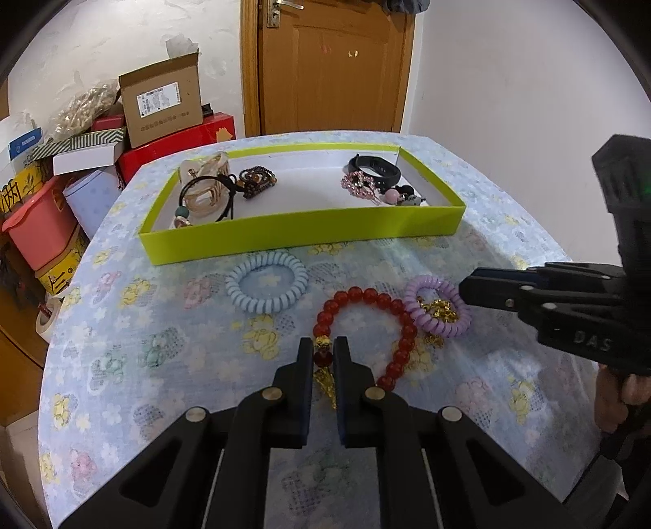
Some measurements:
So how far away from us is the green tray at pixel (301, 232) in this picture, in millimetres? 181 mm
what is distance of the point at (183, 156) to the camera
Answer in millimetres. 342 mm
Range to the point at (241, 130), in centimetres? 83.8 cm
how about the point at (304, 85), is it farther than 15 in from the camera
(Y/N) Y
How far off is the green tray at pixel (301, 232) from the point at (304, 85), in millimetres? 977 mm
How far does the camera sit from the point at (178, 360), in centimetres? 12.5 cm
